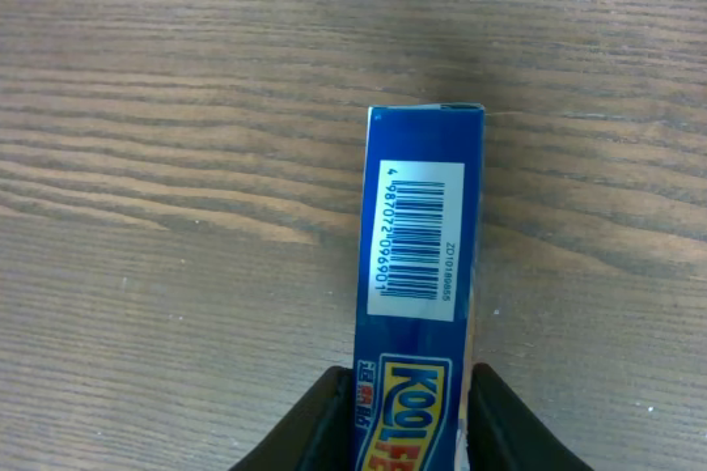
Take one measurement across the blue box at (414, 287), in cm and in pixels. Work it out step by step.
Actual size ≈ 2.2 cm
Opposite edges: (359, 284), (471, 291)
Size in the image = sqrt((471 - 359)^2 + (291 - 284)^2) = 112 px
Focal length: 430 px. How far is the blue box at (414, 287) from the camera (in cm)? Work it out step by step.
Distance from the camera = focal length * actual size / size in the image = 430 * 2.2 / 112 = 8.4 cm
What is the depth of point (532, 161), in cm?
19.7
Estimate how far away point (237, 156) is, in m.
0.212
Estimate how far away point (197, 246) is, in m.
0.205
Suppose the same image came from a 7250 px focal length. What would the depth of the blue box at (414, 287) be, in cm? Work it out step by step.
Distance from the camera = focal length * actual size / size in the image = 7250 * 2.2 / 112 = 142.4 cm
